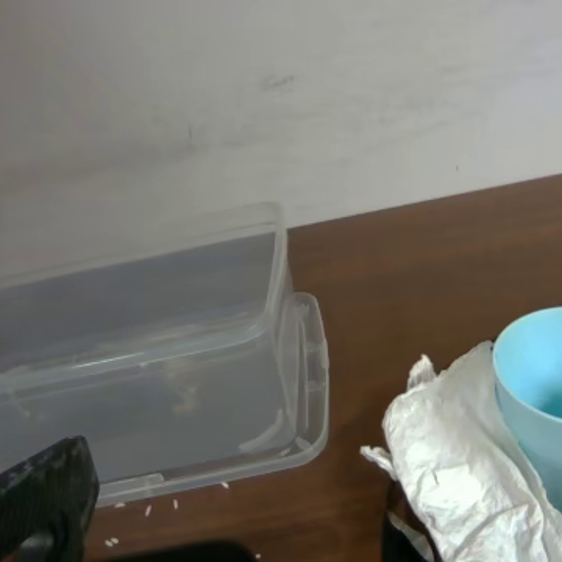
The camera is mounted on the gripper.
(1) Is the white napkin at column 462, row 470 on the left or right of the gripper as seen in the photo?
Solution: right
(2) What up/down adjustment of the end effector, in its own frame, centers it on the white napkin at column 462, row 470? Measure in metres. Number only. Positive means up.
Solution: -0.108
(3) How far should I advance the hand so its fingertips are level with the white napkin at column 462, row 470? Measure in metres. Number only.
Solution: 0.101
